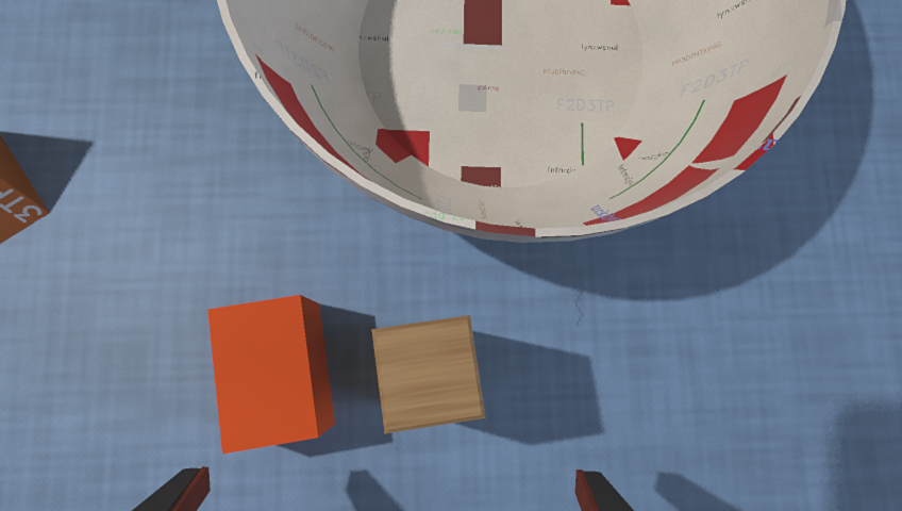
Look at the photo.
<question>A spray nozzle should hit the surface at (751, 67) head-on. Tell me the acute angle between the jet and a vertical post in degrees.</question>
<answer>~68 degrees</answer>
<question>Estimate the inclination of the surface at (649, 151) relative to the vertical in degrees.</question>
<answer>~35 degrees</answer>
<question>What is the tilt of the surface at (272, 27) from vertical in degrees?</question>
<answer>~22 degrees</answer>
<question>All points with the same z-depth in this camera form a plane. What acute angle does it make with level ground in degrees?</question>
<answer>~10 degrees</answer>
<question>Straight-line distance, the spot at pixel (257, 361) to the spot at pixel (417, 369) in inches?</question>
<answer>~2.0 in</answer>
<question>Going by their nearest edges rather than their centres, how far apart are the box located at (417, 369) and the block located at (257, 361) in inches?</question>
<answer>~0.7 in</answer>
